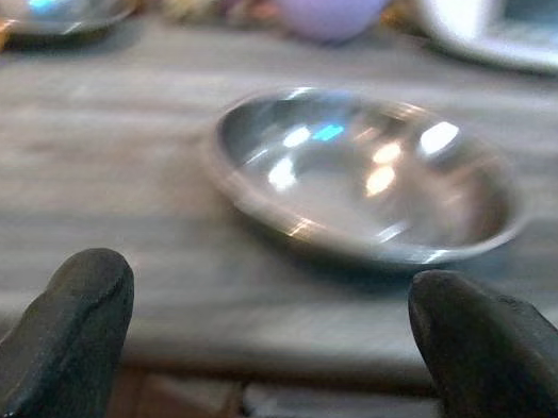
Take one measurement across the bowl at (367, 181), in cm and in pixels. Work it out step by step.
Real size ≈ 16.8 cm
Opposite edges: (201, 154), (524, 208)
Size in the image = sqrt((524 - 201)^2 + (208 - 154)^2) = 327 px
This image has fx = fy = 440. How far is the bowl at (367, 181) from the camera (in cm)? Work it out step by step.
Depth = focal length * real size / size in the image = 440 * 16.8 / 327 = 22.6 cm
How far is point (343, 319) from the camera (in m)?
0.17
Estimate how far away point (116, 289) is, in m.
0.09
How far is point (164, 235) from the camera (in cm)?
19.8
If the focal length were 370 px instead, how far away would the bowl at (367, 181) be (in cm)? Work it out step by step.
Depth = focal length * real size / size in the image = 370 * 16.8 / 327 = 19.0 cm
